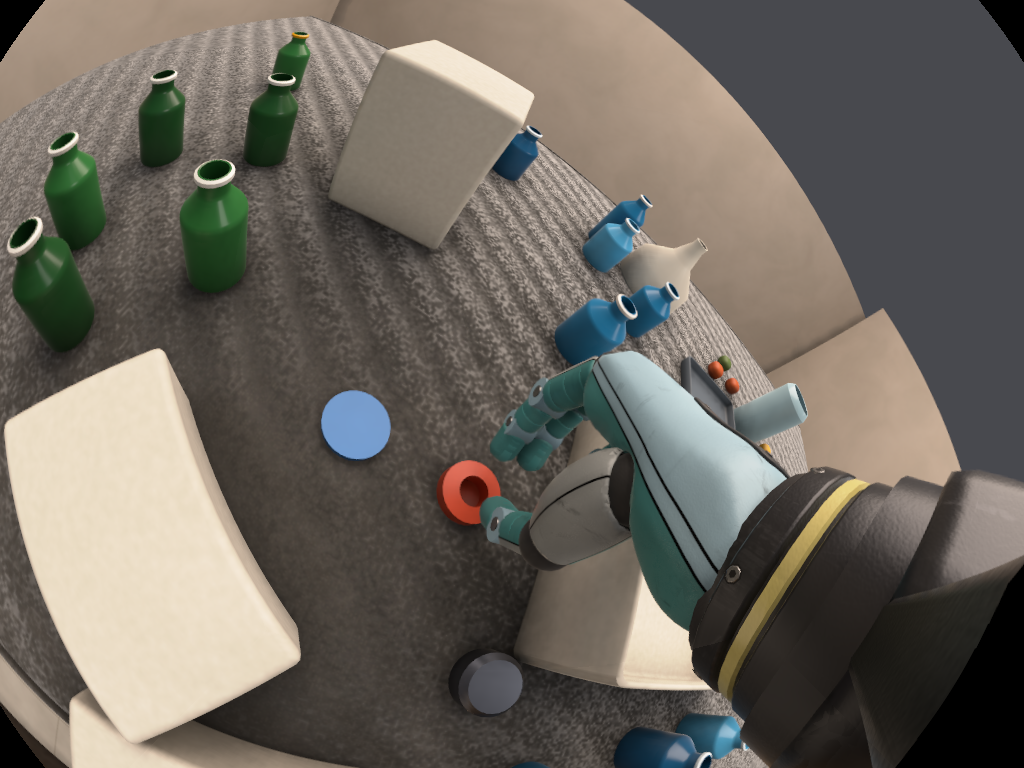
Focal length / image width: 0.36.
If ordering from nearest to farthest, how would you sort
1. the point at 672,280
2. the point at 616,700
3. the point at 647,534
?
the point at 647,534, the point at 616,700, the point at 672,280

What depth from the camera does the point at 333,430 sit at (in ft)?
0.616

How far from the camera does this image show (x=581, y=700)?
0.193 metres

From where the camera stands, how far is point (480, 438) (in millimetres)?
247

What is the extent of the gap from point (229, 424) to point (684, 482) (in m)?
0.210

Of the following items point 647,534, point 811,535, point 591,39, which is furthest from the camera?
point 591,39

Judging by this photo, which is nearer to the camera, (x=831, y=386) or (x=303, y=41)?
(x=303, y=41)

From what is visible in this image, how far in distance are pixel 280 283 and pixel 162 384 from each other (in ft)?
0.421

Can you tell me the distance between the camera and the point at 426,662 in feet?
0.526

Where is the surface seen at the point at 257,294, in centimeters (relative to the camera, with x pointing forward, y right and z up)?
(19.3, -16.6, 5.8)

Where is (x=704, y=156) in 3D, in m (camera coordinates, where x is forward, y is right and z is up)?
(1.463, 1.008, 1.191)

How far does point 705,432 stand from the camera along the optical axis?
0.082m

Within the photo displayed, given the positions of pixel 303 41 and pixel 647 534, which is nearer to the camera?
pixel 647 534

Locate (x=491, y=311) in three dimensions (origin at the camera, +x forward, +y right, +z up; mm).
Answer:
(306, -17, 62)

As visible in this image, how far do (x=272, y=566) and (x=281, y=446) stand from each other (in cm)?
6.6

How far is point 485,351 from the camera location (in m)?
0.283

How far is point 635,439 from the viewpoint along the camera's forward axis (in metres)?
0.095

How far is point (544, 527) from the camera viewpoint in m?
0.109

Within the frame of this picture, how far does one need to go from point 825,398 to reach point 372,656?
101.20 inches

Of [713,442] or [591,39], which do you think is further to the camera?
[591,39]

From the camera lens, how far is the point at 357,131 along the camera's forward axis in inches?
7.99

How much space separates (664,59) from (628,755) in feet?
7.216

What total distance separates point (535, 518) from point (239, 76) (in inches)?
22.45
